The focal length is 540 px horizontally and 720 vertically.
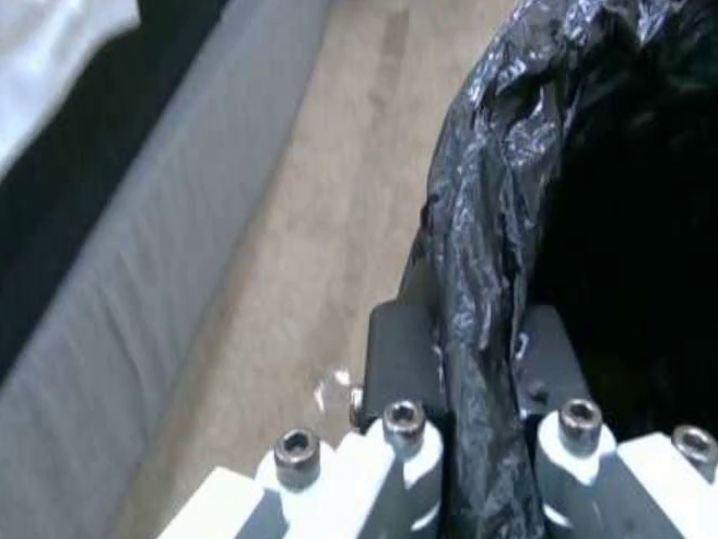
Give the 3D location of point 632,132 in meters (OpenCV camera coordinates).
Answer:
(0.081, -0.031, 0.152)

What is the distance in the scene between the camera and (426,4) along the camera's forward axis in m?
1.188

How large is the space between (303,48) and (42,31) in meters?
0.680

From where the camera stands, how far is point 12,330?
39.7 centimetres

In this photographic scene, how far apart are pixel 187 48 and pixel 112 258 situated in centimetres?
24.1

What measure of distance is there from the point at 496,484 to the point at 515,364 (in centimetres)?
2.1

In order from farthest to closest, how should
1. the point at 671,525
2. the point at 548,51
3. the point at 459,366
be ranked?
the point at 548,51
the point at 459,366
the point at 671,525

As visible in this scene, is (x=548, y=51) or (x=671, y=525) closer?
(x=671, y=525)

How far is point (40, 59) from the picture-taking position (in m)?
0.348

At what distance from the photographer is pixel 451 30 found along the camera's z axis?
1.099 metres

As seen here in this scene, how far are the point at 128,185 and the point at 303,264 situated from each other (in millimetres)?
254

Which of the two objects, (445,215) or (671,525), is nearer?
(671,525)

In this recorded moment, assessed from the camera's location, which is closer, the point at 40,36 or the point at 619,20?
the point at 619,20

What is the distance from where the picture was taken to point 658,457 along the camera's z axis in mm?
76

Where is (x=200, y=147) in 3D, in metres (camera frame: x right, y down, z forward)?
(-0.179, -0.105, 0.635)

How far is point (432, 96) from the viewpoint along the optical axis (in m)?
0.949

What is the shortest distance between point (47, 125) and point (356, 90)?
0.637 meters

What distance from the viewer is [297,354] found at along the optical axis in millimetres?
633

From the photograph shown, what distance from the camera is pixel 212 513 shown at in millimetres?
80

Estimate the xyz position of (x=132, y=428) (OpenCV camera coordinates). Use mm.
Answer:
(-220, 117, 540)

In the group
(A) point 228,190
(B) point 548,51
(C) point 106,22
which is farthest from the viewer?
(A) point 228,190

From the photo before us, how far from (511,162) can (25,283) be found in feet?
1.316

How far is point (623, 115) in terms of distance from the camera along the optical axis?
14.6 cm
